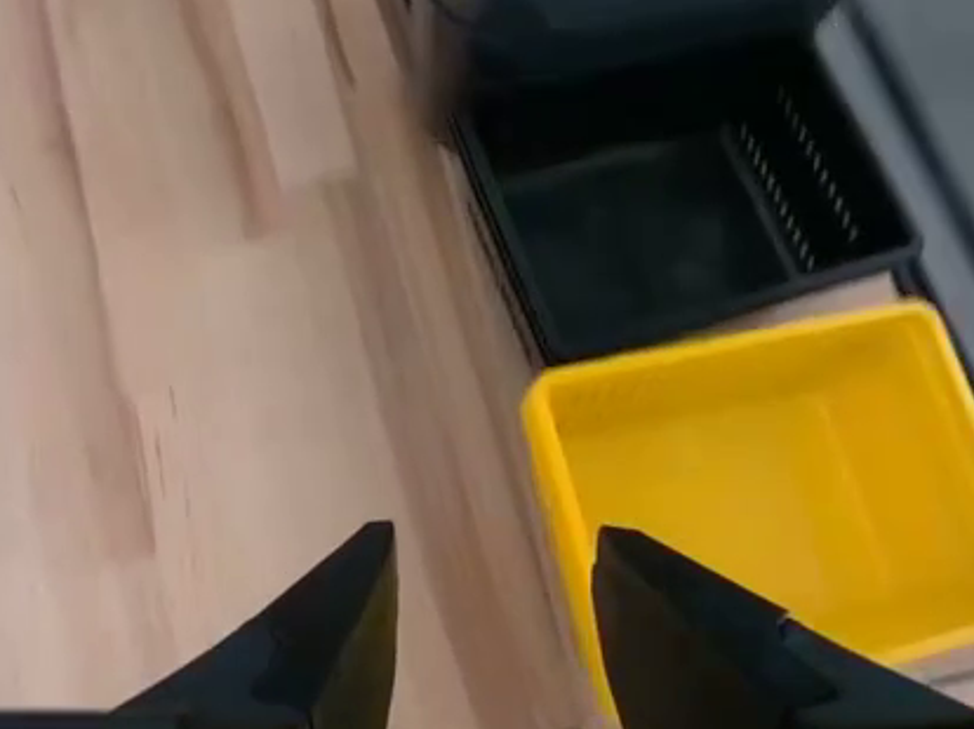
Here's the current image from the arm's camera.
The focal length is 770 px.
**Is the yellow baskets at (x=779, y=499) less than 20 cm from the gripper's fingertips? Reply YES or NO.**
NO

